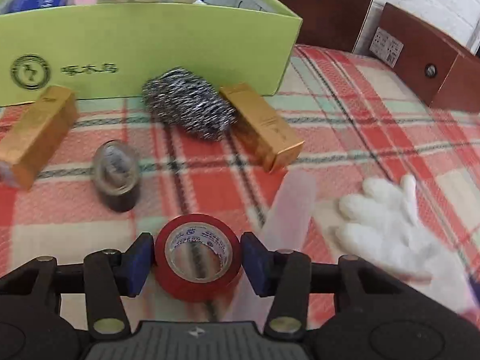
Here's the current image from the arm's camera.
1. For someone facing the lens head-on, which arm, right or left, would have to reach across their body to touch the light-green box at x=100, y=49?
left
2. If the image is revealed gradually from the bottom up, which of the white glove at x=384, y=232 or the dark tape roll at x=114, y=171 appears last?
the dark tape roll
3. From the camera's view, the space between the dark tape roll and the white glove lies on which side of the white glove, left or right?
left
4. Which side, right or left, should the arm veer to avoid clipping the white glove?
left
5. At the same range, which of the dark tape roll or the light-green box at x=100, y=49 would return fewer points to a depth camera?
the dark tape roll
